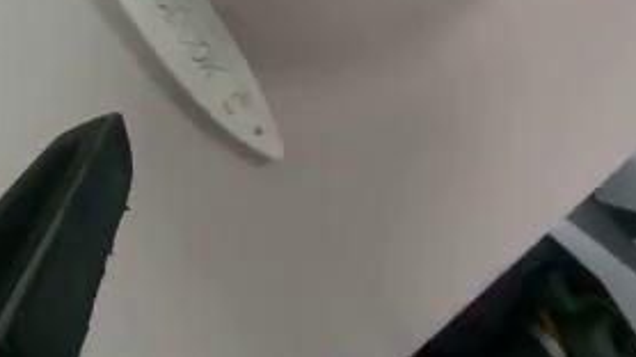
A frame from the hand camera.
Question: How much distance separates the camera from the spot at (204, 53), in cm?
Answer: 25.8

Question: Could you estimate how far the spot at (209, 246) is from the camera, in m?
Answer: 0.257

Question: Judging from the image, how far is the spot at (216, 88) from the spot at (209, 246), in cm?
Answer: 5.3

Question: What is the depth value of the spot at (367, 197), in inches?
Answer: 10.6

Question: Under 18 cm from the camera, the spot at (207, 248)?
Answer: No

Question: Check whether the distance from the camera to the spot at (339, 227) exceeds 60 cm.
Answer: No

